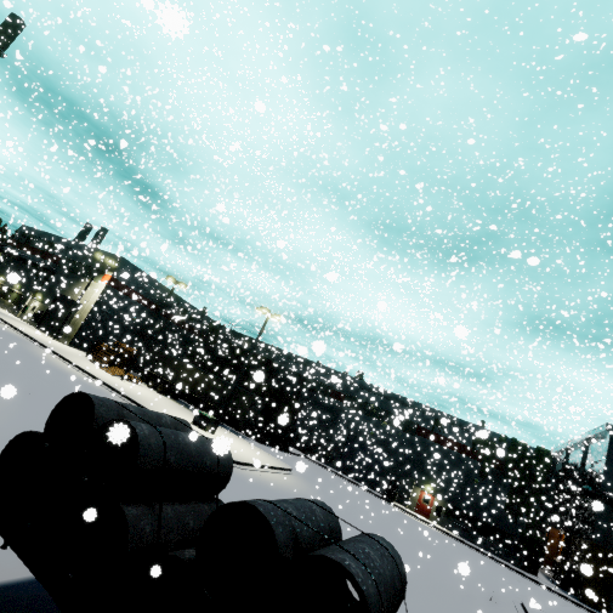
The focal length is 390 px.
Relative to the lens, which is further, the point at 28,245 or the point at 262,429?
the point at 28,245

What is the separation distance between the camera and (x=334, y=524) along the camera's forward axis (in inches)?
214

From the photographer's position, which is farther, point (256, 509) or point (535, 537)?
point (535, 537)

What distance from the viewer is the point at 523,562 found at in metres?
39.5

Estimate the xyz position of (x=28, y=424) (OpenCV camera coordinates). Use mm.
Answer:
(-9459, 3964, 12842)

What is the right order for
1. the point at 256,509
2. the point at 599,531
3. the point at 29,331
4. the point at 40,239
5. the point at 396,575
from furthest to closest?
1. the point at 40,239
2. the point at 599,531
3. the point at 29,331
4. the point at 396,575
5. the point at 256,509

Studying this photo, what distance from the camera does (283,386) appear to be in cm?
4482

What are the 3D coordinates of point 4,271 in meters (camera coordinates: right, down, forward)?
(-40.74, -4.75, 49.10)

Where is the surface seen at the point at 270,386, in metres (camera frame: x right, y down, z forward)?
(-4.16, 8.56, 42.81)

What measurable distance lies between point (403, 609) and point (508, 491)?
34.0 meters

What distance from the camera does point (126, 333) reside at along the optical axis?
45.7 metres

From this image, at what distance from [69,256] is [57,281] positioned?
3.34m

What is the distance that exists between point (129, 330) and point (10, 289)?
17.4 meters

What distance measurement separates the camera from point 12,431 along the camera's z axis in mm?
11596

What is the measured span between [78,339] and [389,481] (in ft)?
123

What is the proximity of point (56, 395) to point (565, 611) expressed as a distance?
36318 mm

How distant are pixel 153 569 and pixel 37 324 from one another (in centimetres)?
4881

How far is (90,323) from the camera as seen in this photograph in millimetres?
41057

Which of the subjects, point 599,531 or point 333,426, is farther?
point 333,426

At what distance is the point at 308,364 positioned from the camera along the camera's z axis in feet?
176

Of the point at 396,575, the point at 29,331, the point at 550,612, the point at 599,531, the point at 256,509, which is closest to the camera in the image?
the point at 256,509

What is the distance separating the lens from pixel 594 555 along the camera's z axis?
38.4 m

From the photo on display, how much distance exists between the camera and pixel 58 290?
42.2m
